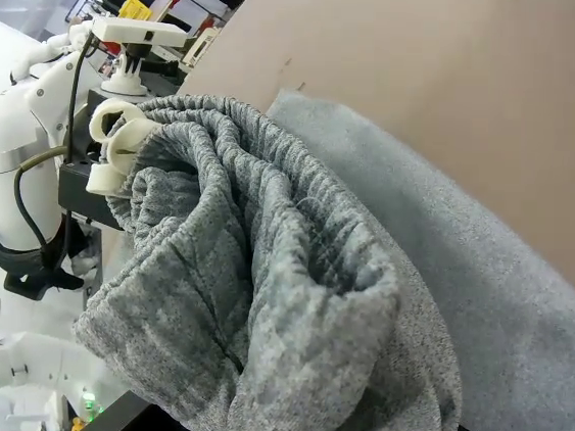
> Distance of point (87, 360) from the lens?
61.6cm
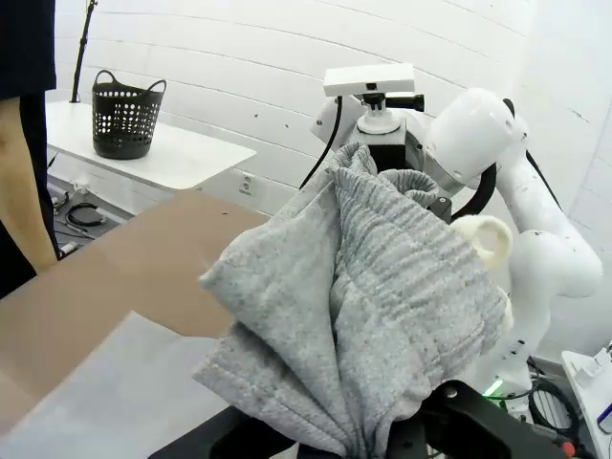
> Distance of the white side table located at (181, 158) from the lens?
103.3cm
